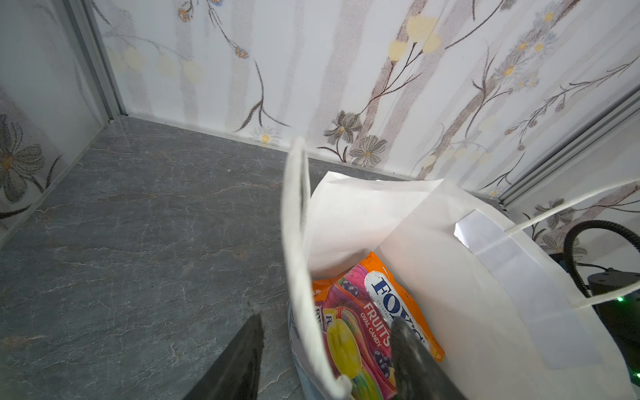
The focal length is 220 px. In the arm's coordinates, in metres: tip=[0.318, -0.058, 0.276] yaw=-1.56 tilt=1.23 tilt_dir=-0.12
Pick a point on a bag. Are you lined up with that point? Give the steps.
Bag: at (518, 329)
Going straight down, the gripper lands at: (252, 386)
Gap right in the picture ≈ 0.204 m
Gap up in the picture ≈ 0.027 m
Picture right, in the arm's axes = (cos(yaw), sin(yaw)) = (cos(-1.56), sin(-1.56)) = (0.011, -1.000)
Picture up, in the arm's axes = (-sin(yaw), cos(yaw)) = (1.000, 0.011)
Move = gap right · picture right + gap up · picture up = 0.204 · (0.011, -1.000) + 0.027 · (1.000, 0.011) = (0.029, -0.204) m
Goal = tip + move = (0.318, -0.058) + (0.029, -0.204) = (0.347, -0.262) m
Distance to move = √(0.029² + (-0.204)²) = 0.206 m
Lined up (within 0.02 m)? 0.206 ≥ 0.02, so no
